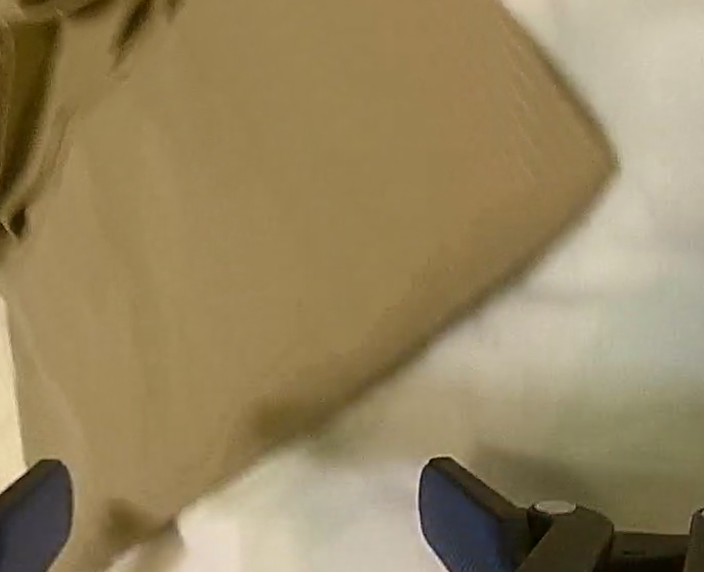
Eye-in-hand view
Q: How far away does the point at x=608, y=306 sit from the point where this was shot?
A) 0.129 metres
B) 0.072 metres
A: A)
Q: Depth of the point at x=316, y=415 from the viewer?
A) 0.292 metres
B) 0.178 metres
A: B)
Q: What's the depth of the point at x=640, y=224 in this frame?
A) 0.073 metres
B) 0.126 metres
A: B)
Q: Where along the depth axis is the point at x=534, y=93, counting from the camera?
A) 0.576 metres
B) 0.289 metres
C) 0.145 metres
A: C)
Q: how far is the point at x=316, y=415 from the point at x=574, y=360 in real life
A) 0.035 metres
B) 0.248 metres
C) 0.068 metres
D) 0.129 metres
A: C)
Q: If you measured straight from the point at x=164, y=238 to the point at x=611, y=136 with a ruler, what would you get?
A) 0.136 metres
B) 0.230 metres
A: A)
